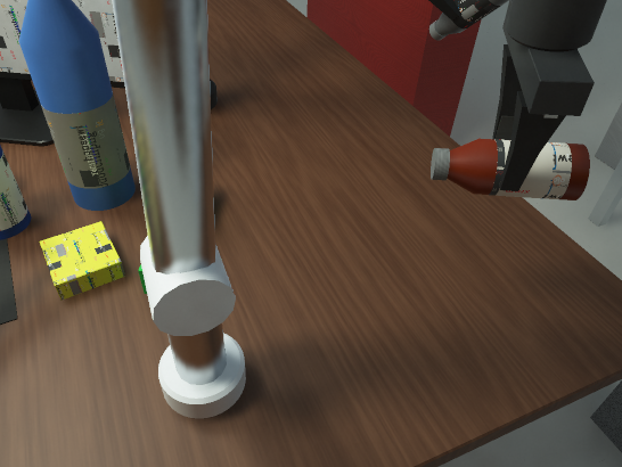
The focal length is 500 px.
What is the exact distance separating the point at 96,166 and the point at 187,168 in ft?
1.335

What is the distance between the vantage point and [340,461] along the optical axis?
467mm

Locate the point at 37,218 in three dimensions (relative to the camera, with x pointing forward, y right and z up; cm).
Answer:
(69.0, -38.3, 2.1)

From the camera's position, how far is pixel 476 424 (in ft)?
1.646

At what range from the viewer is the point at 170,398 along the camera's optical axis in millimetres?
476

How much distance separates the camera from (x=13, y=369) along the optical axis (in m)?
0.518

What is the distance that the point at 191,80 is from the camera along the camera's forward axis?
280mm

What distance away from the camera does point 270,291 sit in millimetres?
614

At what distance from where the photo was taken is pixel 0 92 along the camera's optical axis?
0.858 metres

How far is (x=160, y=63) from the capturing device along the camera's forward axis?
26.6 centimetres

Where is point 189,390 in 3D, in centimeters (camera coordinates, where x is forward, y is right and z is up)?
(47.4, -11.5, -14.8)

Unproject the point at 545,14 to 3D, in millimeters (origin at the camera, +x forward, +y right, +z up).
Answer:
(347, 160, 150)

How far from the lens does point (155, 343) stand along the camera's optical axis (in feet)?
1.807

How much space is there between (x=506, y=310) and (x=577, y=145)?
230 mm
